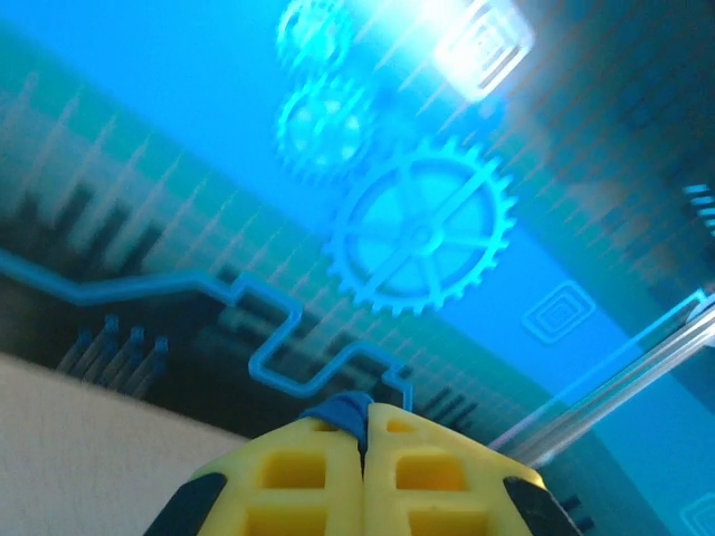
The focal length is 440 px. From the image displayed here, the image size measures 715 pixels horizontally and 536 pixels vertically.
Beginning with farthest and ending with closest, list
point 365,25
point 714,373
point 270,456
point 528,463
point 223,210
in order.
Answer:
point 528,463, point 714,373, point 223,210, point 365,25, point 270,456

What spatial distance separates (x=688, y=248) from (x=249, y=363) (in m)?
0.767

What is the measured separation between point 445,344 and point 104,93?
1.992 ft

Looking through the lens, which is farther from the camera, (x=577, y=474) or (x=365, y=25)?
(x=577, y=474)

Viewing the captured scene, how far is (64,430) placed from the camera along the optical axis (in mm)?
575

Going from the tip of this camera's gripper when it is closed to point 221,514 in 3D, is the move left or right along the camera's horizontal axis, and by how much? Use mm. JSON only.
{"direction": "left", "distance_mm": 18}

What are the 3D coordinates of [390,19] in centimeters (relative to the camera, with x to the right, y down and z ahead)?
(3.5, -26.6, 46.3)

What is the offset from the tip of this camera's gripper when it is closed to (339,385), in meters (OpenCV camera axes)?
(-0.033, 0.172, 0.666)

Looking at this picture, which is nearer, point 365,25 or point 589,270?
point 365,25

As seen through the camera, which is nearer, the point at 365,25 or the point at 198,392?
the point at 365,25

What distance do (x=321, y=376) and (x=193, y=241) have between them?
319mm

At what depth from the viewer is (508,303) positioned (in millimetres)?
733

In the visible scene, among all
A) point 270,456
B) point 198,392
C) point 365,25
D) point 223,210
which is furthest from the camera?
point 198,392

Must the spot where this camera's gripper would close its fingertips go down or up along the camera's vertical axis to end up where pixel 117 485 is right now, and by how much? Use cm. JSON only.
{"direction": "down", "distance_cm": 25.6}

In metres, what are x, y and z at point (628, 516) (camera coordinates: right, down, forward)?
(0.501, 0.460, 0.795)

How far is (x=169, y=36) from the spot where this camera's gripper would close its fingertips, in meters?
0.470

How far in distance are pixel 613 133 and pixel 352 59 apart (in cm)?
37.9

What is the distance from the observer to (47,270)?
0.537m

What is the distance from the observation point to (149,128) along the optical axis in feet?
1.558

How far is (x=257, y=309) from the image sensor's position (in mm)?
637

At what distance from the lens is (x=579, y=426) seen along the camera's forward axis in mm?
917

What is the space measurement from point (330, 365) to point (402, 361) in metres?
0.128

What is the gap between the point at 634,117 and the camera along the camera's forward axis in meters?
0.584

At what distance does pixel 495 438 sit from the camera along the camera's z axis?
0.947 meters

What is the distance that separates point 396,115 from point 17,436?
608 mm

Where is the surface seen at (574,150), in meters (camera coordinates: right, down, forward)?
(0.300, -0.162, 0.595)

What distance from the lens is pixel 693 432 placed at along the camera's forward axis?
2.562ft
